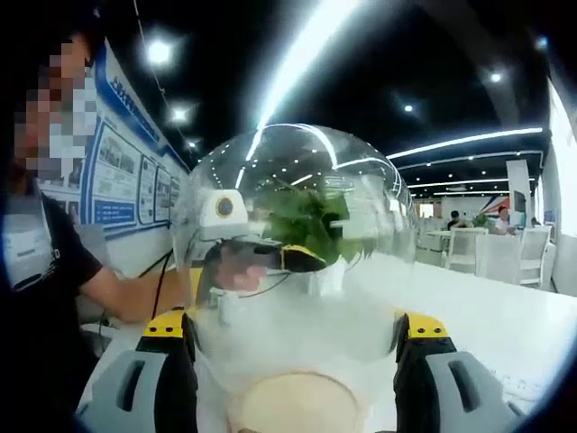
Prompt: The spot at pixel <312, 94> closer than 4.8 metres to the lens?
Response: yes

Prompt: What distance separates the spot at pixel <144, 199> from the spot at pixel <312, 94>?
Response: The distance of the spot at pixel <144, 199> from the spot at pixel <312, 94> is about 3.09 metres.

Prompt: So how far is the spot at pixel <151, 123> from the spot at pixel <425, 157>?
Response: Straight-line distance, the spot at pixel <151, 123> to the spot at pixel <425, 157>: 5.62 metres.

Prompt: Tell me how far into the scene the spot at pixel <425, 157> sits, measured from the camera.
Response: Relative to the camera, the spot at pixel <425, 157> sits at a depth of 3.54 metres.

